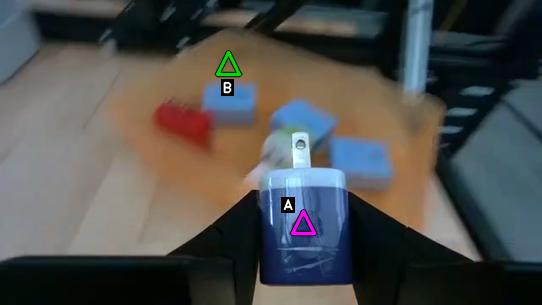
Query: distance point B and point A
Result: 33.1 cm
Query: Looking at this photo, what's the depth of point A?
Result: 8.0 cm
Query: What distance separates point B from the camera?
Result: 37.0 cm
